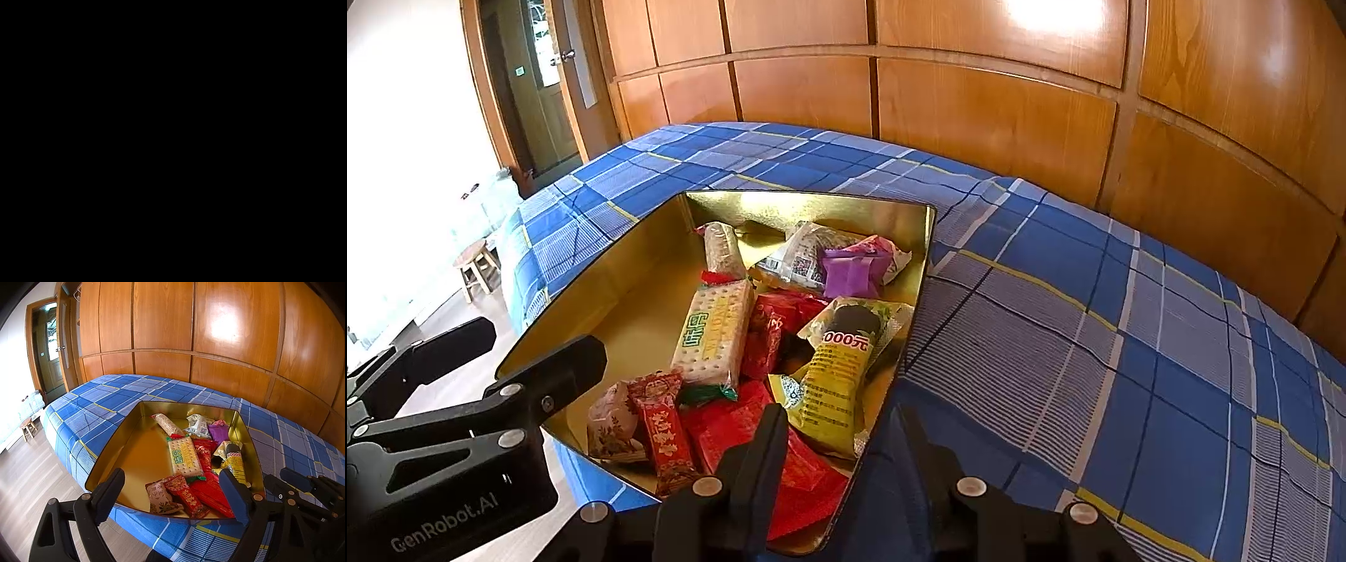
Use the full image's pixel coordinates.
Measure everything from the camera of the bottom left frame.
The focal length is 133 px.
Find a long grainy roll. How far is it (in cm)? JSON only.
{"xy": [168, 424], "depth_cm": 30.2}
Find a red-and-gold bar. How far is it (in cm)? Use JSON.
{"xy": [186, 495], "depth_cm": 18.2}
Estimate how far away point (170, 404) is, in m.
0.348
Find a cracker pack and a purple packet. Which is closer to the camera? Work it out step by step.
Cracker pack: at (185, 457), depth ≈ 23.9 cm
Purple packet: at (219, 431), depth ≈ 28.4 cm
Comparison: 23.9 < 28.4
Answer: cracker pack
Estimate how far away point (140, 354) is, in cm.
66.5
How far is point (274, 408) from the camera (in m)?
0.463
